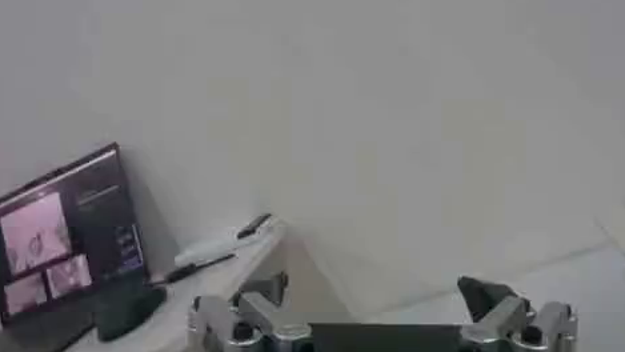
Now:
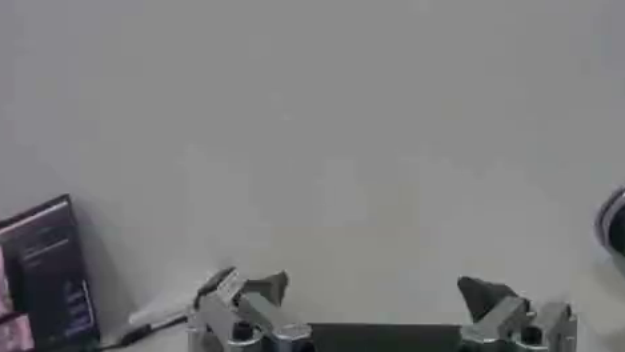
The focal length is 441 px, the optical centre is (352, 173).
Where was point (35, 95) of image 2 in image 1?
[82, 47]
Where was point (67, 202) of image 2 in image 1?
[115, 150]
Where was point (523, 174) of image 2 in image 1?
[560, 120]
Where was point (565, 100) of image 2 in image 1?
[609, 42]
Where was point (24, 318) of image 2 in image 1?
[82, 257]
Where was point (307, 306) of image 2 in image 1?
[341, 250]
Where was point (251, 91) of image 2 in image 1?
[286, 39]
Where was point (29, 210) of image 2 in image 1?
[81, 158]
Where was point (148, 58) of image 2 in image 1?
[186, 8]
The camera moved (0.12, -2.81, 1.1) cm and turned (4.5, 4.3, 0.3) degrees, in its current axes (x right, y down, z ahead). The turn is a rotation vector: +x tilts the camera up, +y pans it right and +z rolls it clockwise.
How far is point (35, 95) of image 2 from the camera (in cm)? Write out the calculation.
In image 1: (82, 47)
Lens distortion: small
Corrected for the turn = (82, 47) rotated by (-4.5, -4.3, -0.3) degrees = (40, 80)
Disparity in y = 80 - 95 = -15 px
Pixels from centre = 80 - 173 = -93 px
Depth = (focal length · move down - pixels from centre · move ahead) / disparity = (441 · (-2.81) - (-93) · 1.1) / (-15) = (-1239.21 - (-102.3)) / (-15) = -1136.91 / (-15) = 75.8 cm
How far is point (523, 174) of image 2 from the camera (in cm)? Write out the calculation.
In image 1: (560, 120)
Lens distortion: small
Corrected for the turn = (560, 120) rotated by (-4.5, -4.3, -0.3) degrees = (520, 155)
Disparity in y = 155 - 174 = -19 px
Pixels from centre = 155 - 173 = -18 px
Depth = (focal length · move down - pixels from centre · move ahead) / disparity = (441 · (-2.81) - (-18) · 1.1) / (-19) = (-1239.21 - (-19.8)) / (-19) = -1219.41 / (-19) = 64.2 cm
